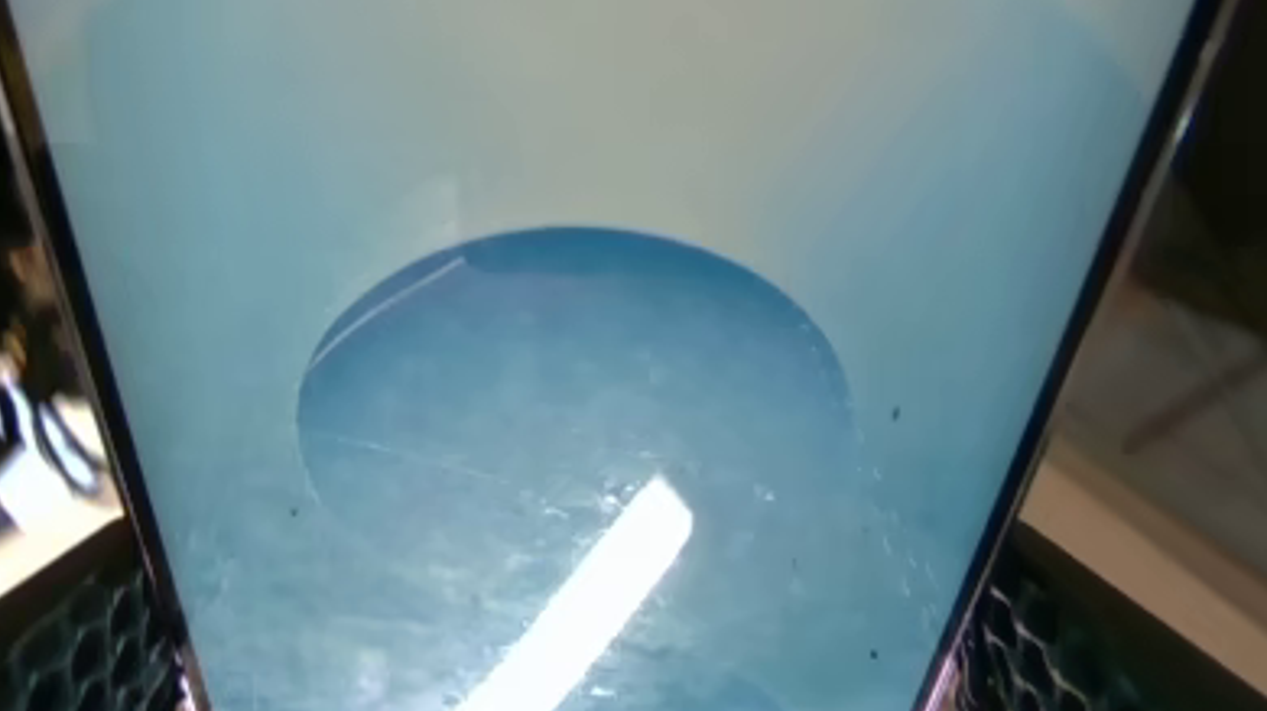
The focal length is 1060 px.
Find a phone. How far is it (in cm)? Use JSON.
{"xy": [592, 108], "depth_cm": 6.6}
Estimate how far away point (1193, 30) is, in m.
0.061
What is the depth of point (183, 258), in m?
0.072
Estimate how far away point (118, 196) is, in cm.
7.0
